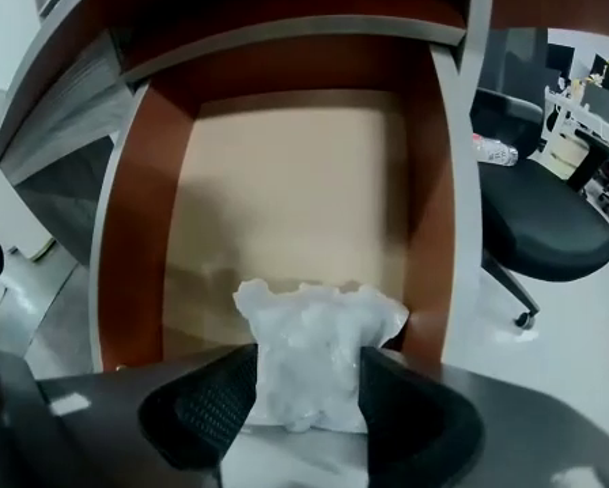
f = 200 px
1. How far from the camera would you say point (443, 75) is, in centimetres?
Roughly 6.8 centimetres
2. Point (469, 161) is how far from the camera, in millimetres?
Roughly 65 millimetres
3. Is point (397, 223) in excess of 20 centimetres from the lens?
No
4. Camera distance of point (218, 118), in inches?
Roughly 5.9 inches
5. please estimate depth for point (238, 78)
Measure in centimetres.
Roughly 13.2 centimetres
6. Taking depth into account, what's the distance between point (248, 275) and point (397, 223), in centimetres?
Roughly 10.0 centimetres
